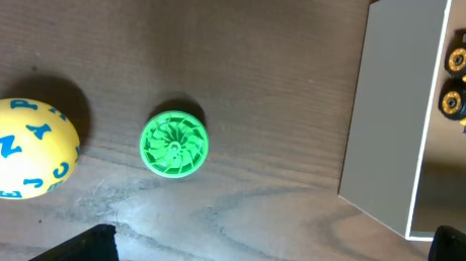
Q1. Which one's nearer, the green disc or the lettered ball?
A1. the lettered ball

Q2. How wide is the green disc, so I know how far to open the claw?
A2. 2.0 inches

